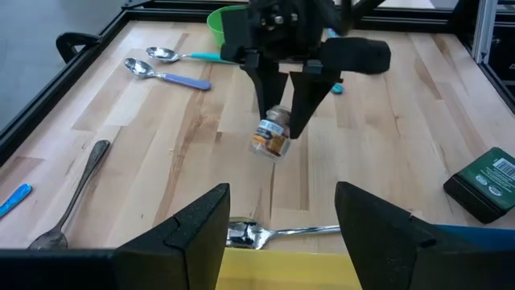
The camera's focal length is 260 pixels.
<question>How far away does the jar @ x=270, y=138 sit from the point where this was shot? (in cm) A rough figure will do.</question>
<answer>Roughly 27 centimetres</answer>
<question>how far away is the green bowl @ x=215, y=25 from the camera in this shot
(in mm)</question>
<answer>Roughly 514 millimetres</answer>
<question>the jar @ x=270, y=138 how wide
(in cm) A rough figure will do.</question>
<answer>Roughly 3 centimetres</answer>
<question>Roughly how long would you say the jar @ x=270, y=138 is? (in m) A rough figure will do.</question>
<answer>Roughly 0.06 metres</answer>
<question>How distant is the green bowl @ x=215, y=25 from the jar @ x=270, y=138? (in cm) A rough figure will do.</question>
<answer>Roughly 35 centimetres</answer>
